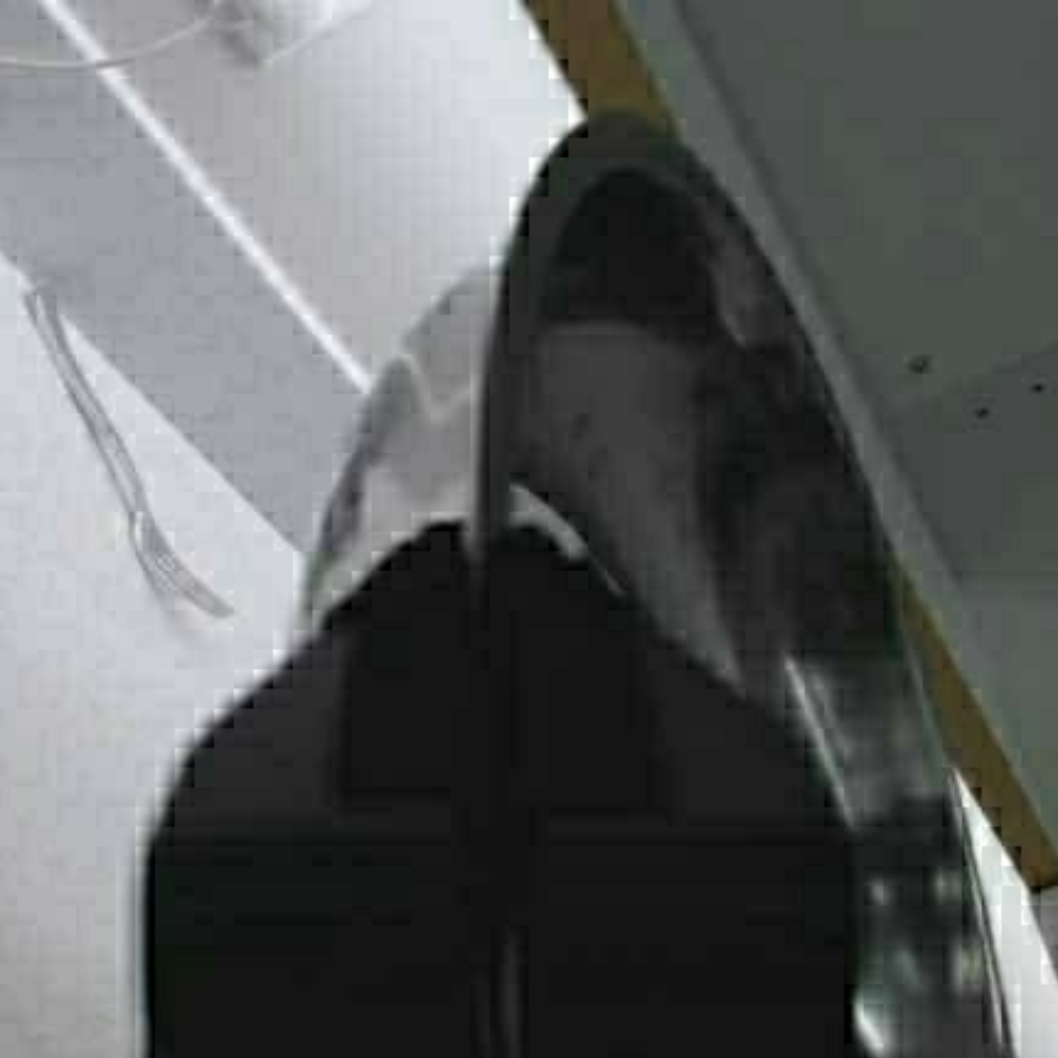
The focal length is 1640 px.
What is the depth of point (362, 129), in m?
0.756
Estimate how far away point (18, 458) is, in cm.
67.0
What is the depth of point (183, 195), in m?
0.754
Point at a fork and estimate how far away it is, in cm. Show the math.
Location: (171, 576)
Edges: (25, 304), (197, 606)
Size in pixels = √((197 - 25)² + (606 - 304)²) = 348 px
True size ≈ 15.2 cm
Depth = focal length × true size / size in pixels = 1640 × 15.2 / 348 = 71.6 cm
